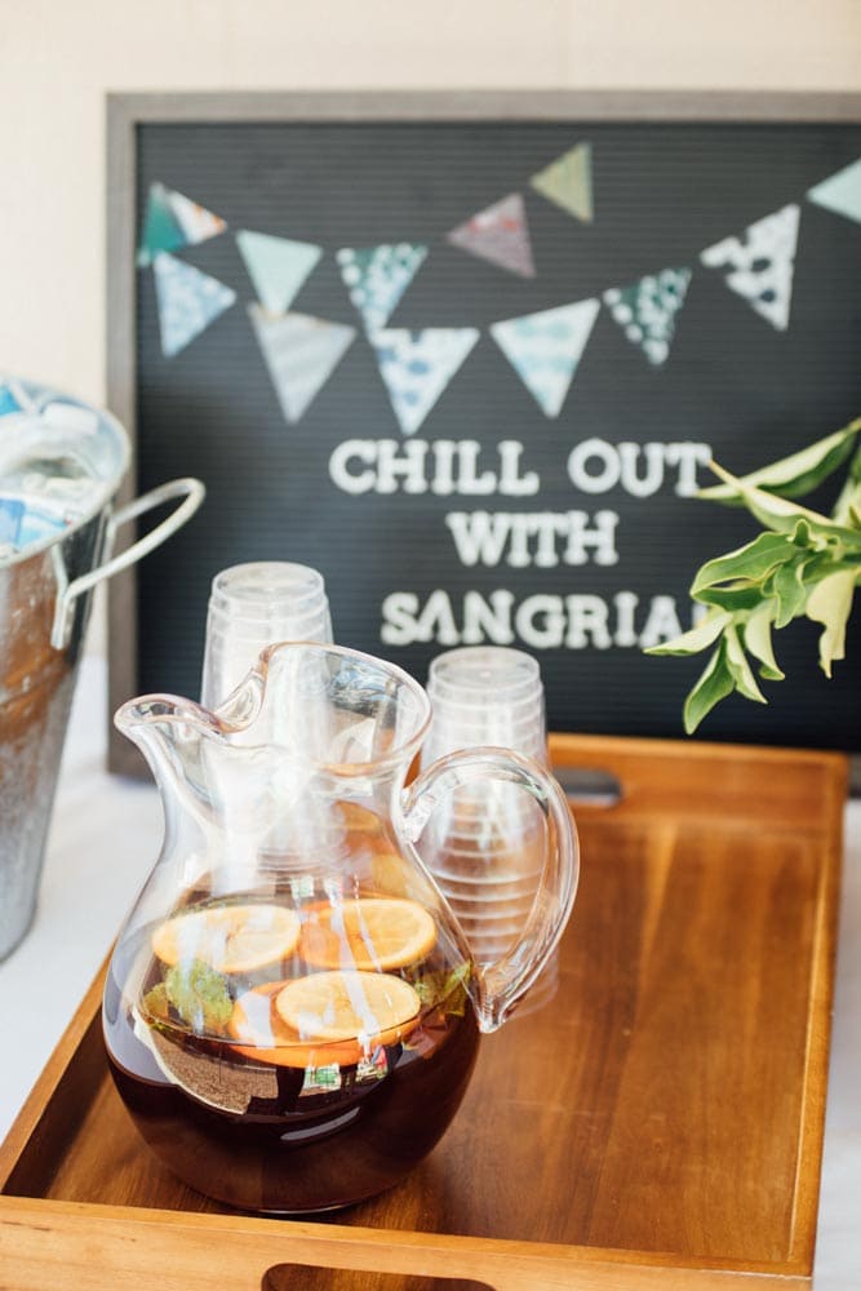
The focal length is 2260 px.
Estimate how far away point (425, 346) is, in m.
1.303
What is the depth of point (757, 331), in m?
1.286
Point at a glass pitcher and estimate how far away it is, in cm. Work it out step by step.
Pixel: (309, 937)
Edge pixels: (278, 1212), (336, 647)
Apparent size = √((336 − 278)² + (1212 − 647)²) = 568 px
Actual size ≈ 22.4 cm
Distance = focal length × actual size / apparent size = 2260 × 22.4 / 568 = 89.1 cm
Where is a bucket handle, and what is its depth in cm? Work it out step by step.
Pixel: (131, 553)
Edge pixels: (50, 631), (195, 479)
Apparent size = √((195 − 50)² + (631 − 479)²) = 210 px
Actual size ≈ 10.2 cm
Distance = focal length × actual size / apparent size = 2260 × 10.2 / 210 = 109.8 cm
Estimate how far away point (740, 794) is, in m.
1.273
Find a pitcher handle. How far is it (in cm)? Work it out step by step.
Pixel: (554, 868)
Edge pixels: (484, 749), (533, 981)
Apparent size = √((533 − 484)² + (981 − 749)²) = 237 px
Actual size ≈ 9.7 cm
Distance = focal length × actual size / apparent size = 2260 × 9.7 / 237 = 92.5 cm
